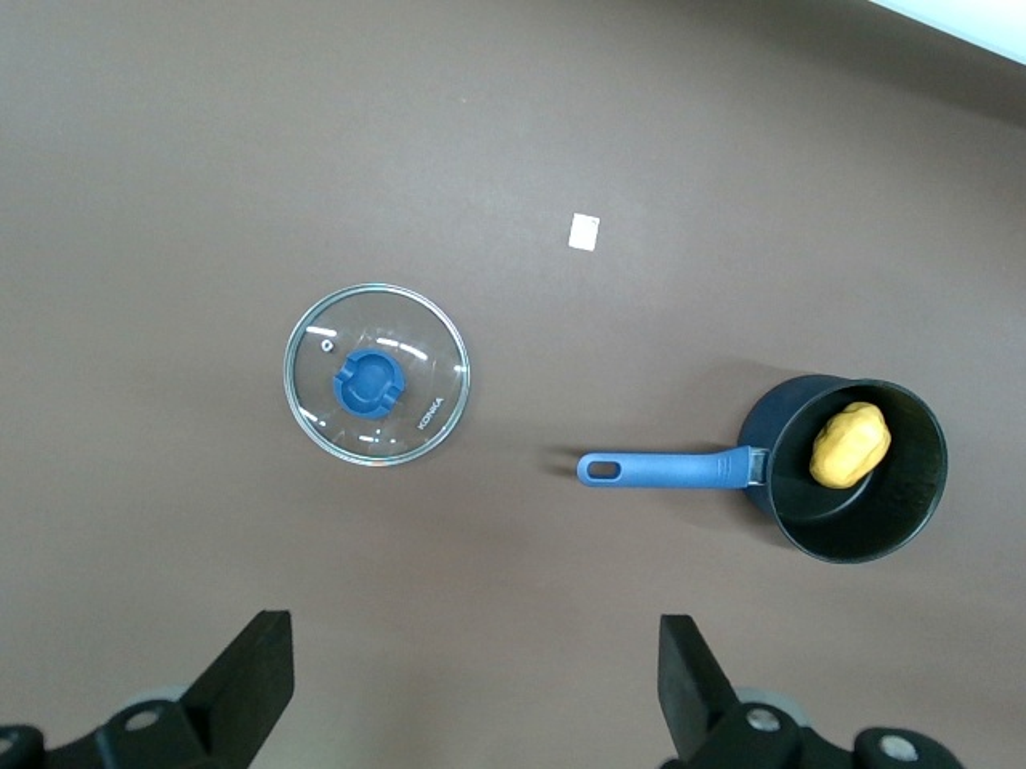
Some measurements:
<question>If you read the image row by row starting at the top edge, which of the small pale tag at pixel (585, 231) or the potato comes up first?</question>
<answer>the small pale tag</answer>
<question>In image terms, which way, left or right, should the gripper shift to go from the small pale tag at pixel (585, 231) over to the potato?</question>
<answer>right</answer>
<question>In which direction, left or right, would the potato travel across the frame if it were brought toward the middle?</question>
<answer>left</answer>
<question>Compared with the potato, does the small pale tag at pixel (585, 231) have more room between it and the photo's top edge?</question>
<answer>no</answer>
